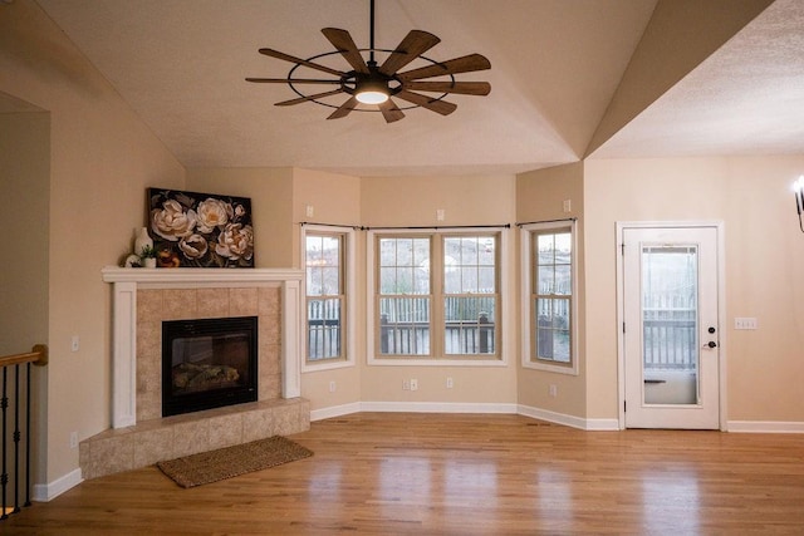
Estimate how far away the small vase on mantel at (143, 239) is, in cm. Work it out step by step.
Edge pixels: (142, 226), (142, 254)
True span ≈ 25.5 cm
Span in pixels = 254 - 226 = 28 px
Focal length ≈ 520 px
Distance = focal length · true span / span in pixels = 520 · 25.5 / 28 = 473.6 cm
